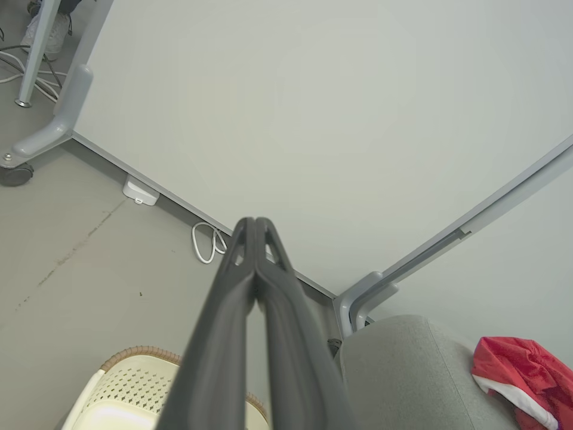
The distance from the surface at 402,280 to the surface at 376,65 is 65 centimeters.
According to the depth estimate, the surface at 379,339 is 69 centimeters from the camera.
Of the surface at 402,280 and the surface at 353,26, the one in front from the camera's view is the surface at 353,26.
